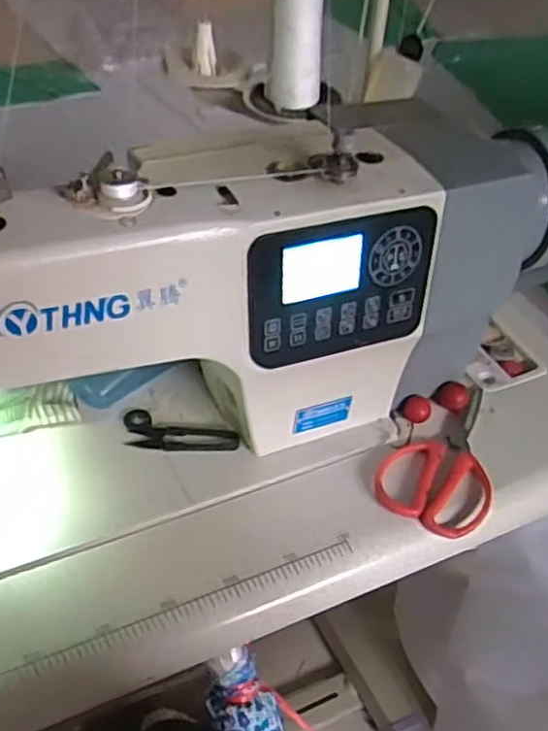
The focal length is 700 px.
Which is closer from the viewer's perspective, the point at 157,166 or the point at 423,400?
the point at 157,166

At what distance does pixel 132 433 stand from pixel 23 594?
18.3 centimetres

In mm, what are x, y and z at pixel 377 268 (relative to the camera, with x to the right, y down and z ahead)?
(77, -69, 544)

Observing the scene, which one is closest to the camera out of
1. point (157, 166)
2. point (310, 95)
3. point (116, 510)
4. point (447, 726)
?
point (157, 166)

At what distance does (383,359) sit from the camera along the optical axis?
620mm

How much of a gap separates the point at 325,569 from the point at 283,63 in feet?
2.038

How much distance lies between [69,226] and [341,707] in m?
1.012

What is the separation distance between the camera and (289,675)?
1.231m

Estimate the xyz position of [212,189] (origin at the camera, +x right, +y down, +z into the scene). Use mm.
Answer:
(-41, -114, 504)

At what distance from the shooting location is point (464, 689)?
2.599 ft

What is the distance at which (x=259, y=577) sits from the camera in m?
0.536

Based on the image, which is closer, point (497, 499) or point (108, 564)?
point (108, 564)

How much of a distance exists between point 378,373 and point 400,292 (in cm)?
9.3

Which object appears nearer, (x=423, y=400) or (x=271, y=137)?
(x=271, y=137)

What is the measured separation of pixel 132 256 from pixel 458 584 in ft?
2.096

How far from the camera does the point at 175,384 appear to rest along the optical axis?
68.3 cm

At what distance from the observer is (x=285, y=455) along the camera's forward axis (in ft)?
2.082

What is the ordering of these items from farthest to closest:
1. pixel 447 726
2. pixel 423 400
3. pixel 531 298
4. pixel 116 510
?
pixel 531 298 → pixel 447 726 → pixel 423 400 → pixel 116 510

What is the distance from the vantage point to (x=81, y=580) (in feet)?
1.678

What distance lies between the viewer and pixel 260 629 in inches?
20.60

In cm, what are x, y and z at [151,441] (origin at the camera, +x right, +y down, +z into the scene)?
(-11.0, 6.9, 63.2)

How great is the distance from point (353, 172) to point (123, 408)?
29.2 cm

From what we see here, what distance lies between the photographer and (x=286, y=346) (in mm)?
543
